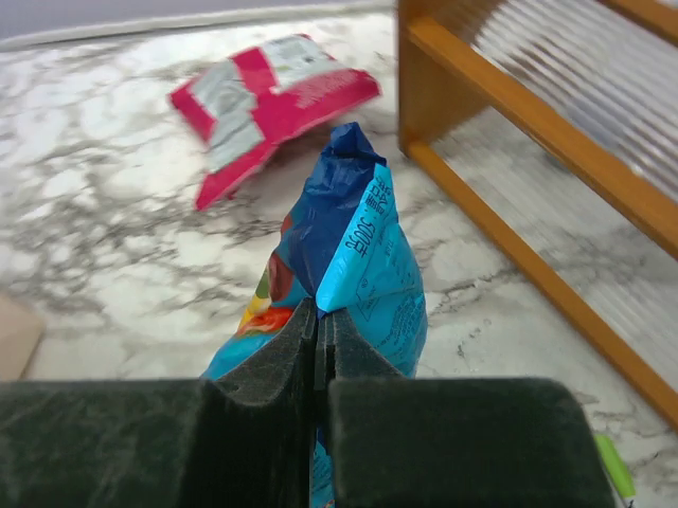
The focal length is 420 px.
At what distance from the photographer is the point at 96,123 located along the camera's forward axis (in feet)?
1.737

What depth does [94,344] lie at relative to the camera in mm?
398

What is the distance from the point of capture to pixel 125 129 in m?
0.517

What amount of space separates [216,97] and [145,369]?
29.0 centimetres

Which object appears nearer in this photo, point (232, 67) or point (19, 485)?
point (19, 485)

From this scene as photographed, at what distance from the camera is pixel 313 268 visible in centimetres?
14.0

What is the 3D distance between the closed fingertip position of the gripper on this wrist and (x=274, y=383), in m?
0.073

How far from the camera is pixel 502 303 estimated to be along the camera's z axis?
0.367 m

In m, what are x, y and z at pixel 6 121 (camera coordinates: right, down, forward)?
(-0.447, -0.181, 0.552)

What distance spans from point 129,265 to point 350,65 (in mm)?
350

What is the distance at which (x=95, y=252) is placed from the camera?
1.454 ft

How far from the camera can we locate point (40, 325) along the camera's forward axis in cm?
41.3

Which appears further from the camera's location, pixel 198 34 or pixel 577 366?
pixel 198 34

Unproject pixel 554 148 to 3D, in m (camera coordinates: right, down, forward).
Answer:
(0.128, -0.064, 0.248)

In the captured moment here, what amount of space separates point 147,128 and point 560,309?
49.8 centimetres

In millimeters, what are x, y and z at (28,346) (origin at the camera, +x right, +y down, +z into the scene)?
(-308, 89, 405)

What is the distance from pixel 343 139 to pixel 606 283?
1.038ft

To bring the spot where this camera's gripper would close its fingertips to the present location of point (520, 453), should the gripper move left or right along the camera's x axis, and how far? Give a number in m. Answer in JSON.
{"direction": "right", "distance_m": 0.020}

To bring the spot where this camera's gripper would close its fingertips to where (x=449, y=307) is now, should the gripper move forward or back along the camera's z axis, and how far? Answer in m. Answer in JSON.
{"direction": "forward", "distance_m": 0.222}

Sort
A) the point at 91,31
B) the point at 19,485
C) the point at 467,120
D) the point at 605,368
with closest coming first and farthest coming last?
the point at 19,485 → the point at 605,368 → the point at 467,120 → the point at 91,31

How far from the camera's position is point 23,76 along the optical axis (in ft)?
1.932

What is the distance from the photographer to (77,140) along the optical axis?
1.708 feet

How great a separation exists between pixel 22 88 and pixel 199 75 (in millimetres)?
301

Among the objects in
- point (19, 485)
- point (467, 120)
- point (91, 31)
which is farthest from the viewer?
point (91, 31)

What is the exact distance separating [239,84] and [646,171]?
38.7 cm

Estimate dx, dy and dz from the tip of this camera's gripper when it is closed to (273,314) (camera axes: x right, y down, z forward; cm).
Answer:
(-1.8, 0.4, 0.8)

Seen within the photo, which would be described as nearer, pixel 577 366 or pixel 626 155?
pixel 626 155
